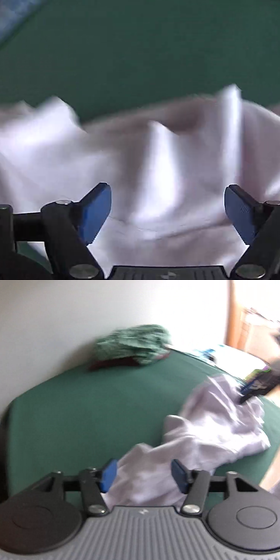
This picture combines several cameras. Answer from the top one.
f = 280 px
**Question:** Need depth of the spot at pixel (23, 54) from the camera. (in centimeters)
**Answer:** 46.9 centimeters.

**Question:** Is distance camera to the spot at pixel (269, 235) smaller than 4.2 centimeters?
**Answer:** No.

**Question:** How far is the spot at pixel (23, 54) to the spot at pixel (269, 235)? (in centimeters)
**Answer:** 50.3 centimeters.

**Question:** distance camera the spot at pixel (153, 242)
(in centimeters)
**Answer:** 19.1 centimeters.

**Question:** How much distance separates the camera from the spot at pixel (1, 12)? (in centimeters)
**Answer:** 71.2 centimeters.

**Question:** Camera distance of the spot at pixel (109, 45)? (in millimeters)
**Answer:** 402 millimeters.

